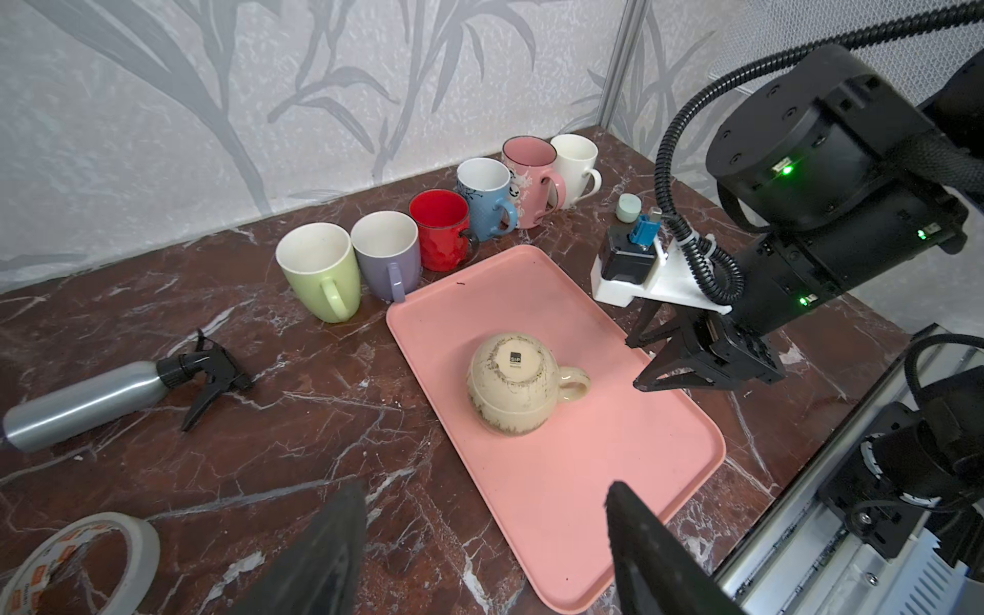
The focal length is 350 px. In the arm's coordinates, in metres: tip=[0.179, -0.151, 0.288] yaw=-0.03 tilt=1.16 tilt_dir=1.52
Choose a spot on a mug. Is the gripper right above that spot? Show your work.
Mug: pixel (513, 384)
Where the gripper would land: (465, 583)
Error right in the image ≈ 0.039 m
Error up in the image ≈ 0.137 m
Image right, in the arm's axes = (cos(yaw), sin(yaw)) = (cos(-0.03), sin(-0.03)) = (1.000, -0.030)
Image up, in the arm's axes = (-sin(yaw), cos(yaw)) = (0.030, 1.000)
Move = error right × image right + error up × image up = 0.039 × (1.000, -0.030) + 0.137 × (0.030, 1.000) = (0.043, 0.136) m
Target = tip + move = (0.179, -0.151) + (0.043, 0.136) = (0.222, -0.015) m
Distance to move = √(0.043² + 0.136²) = 0.143 m
Lined up (within 0.02 m)? 0.143 ≥ 0.02, so no
